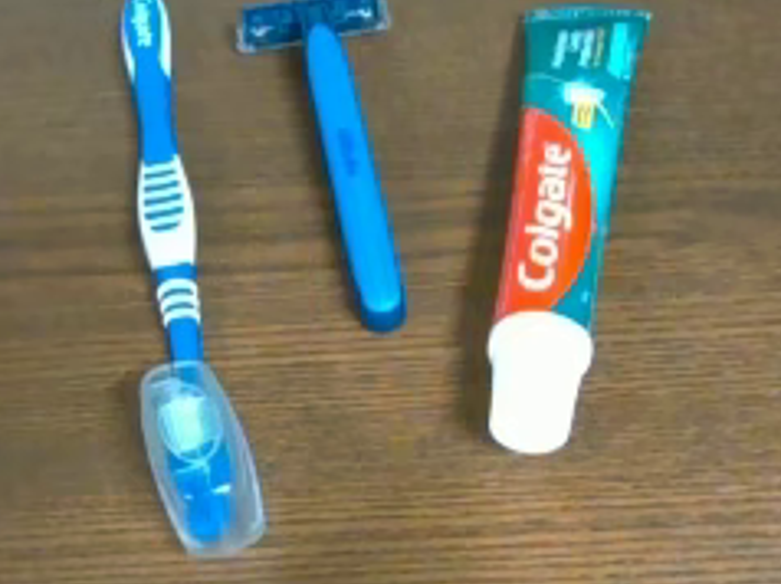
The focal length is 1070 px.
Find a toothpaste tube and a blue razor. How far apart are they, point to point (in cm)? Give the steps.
Toothpaste tube: at (582, 37), depth ~ 28.3 cm
Blue razor: at (306, 21), depth ~ 30.1 cm
Gap across the image ~ 7.5 cm
Depth gap = 30.1 - 28.3 = 1.8 cm
Straight-line distance = sqrt(gap across the image**2 + depth gap**2) = sqrt(7.5**2 + 1.8**2) = 7.7 cm
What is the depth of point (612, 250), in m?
0.256
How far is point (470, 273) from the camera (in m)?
0.255
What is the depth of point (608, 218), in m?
0.261
